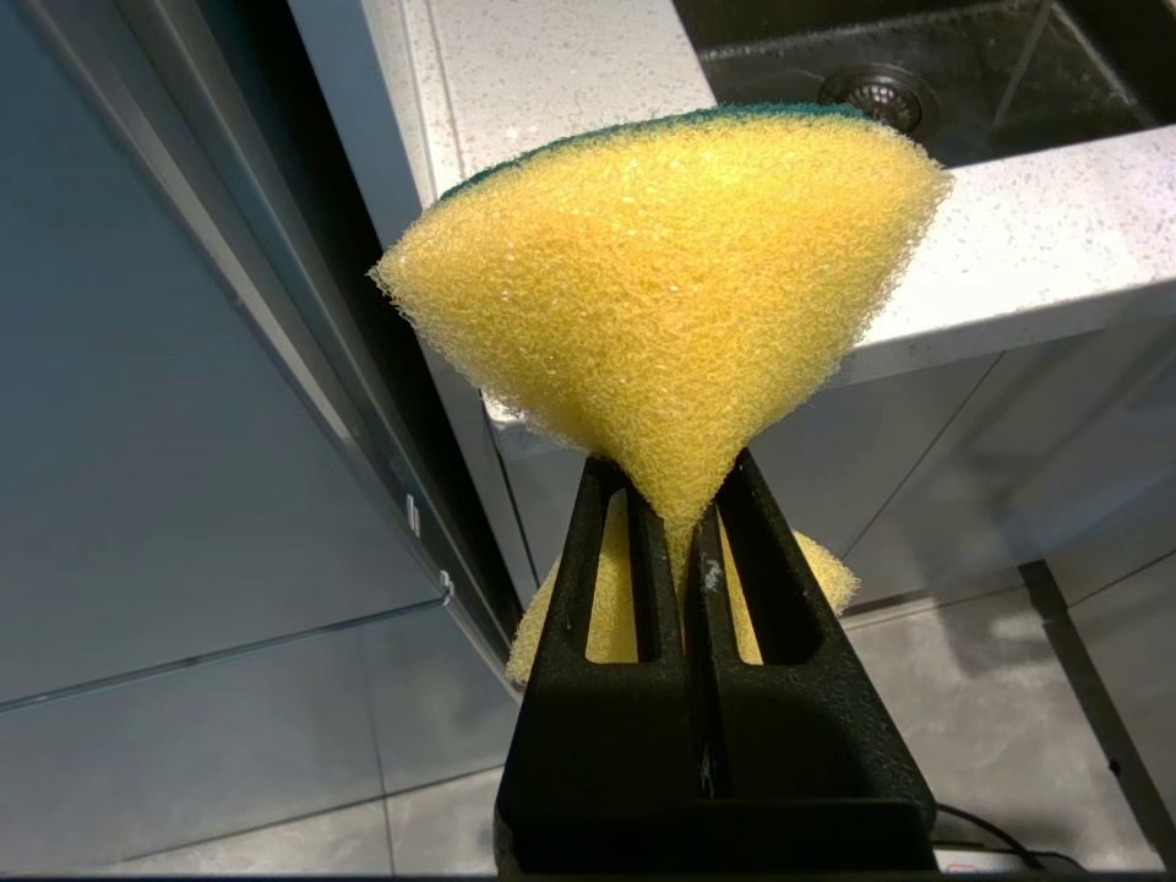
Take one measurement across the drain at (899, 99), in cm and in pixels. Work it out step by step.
Physical size ~ 11.1 cm
Endpoints: (833, 74), (936, 113)
Apparent size = sqrt((936 - 833)**2 + (113 - 74)**2) = 110 px
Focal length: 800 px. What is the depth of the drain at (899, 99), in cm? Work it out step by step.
Distance from the camera = focal length * physical size / apparent size = 800 * 11.1 / 110 = 80.7 cm
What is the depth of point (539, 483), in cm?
46.5
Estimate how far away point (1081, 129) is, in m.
0.744
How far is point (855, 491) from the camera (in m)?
0.621
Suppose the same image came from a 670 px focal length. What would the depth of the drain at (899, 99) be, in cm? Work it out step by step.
Distance from the camera = focal length * physical size / apparent size = 670 * 11.1 / 110 = 67.6 cm
